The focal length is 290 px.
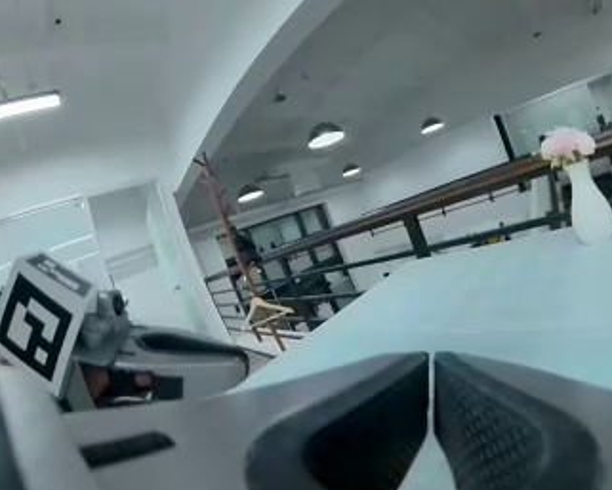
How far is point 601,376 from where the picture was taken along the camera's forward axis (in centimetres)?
19.1

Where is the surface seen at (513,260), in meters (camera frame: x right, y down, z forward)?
(0.519, 0.053, 0.610)

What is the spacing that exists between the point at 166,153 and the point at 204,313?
2.051 metres

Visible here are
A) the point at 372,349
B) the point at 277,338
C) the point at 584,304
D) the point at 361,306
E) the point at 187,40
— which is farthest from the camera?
the point at 187,40

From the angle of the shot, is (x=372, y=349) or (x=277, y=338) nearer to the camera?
(x=372, y=349)

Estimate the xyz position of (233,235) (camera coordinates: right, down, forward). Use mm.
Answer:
(-447, -54, 1899)

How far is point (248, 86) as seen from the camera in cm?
198.4

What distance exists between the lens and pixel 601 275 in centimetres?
32.8

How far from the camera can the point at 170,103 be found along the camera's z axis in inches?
130.12

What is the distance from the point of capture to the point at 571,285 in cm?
37.0

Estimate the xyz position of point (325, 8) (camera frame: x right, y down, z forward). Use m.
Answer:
(-0.003, -1.239, 1.299)

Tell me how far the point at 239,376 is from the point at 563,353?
0.367 m

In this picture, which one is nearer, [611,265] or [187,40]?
[611,265]

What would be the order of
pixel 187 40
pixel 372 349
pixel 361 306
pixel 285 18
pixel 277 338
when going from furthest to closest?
pixel 187 40
pixel 277 338
pixel 285 18
pixel 361 306
pixel 372 349

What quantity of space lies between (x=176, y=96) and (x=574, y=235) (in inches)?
145.88

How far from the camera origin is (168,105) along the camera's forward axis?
3.385m

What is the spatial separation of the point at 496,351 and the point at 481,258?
1.592 feet

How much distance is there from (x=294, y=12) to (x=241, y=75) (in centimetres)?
66.5

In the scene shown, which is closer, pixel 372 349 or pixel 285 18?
pixel 372 349

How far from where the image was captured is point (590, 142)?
1.178 feet

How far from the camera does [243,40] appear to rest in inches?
69.57

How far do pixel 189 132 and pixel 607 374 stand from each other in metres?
3.399

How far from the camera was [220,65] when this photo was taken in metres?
2.105
